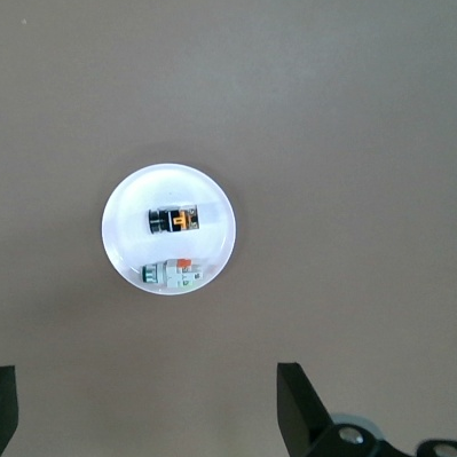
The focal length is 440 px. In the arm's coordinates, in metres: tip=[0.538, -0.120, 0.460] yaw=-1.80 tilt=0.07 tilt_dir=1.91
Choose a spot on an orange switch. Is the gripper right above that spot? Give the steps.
Orange switch: pixel (175, 219)
Spot straight below the gripper: (183, 203)
Gap right in the image ≈ -0.009 m
Gap up in the image ≈ -0.017 m
Image right, in the arm's axes = (cos(yaw), sin(yaw)) = (cos(-1.80), sin(-1.80)) = (-0.227, -0.974)
Image up, in the arm's axes = (-sin(yaw), cos(yaw)) = (0.974, -0.227)
Move = gap right · image right + gap up · image up = -0.009 · (-0.227, -0.974) + (-0.017) · (0.974, -0.227) = (-0.015, 0.013) m
New position = tip + move = (0.538, -0.120) + (-0.015, 0.013) = (0.523, -0.107) m
Distance to move = √((-0.015)² + 0.013²) = 0.01985 m
Lined up (within 0.02 m)? 0.01985 < 0.02, so yes
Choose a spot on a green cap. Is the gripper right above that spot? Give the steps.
Green cap: pixel (173, 273)
Spot straight below the gripper: (183, 203)
Gap right in the image ≈ -0.014 m
Gap up in the image ≈ -0.091 m
Image right, in the arm's axes = (cos(yaw), sin(yaw)) = (cos(-1.80), sin(-1.80)) = (-0.227, -0.974)
Image up, in the arm's axes = (-sin(yaw), cos(yaw)) = (0.974, -0.227)
Move = gap right · image right + gap up · image up = -0.014 · (-0.227, -0.974) + (-0.091) · (0.974, -0.227) = (-0.085, 0.034) m
New position = tip + move = (0.538, -0.120) + (-0.085, 0.034) = (0.453, -0.086) m
Distance to move = √((-0.085)² + 0.034²) = 0.092 m
Lined up (within 0.02 m)? 0.092 ≥ 0.02, so no
